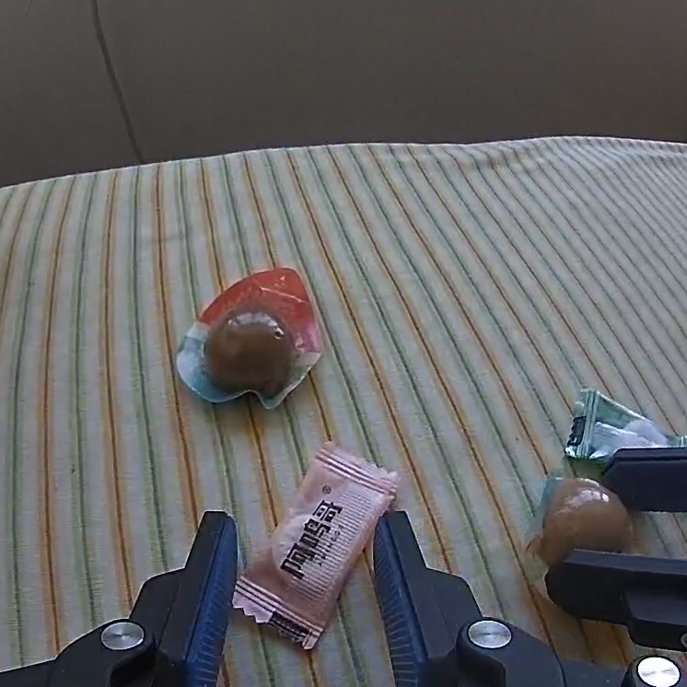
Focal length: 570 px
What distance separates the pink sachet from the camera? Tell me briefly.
It's about 12.1 centimeters away.
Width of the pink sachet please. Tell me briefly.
It measures about 2.0 centimeters.
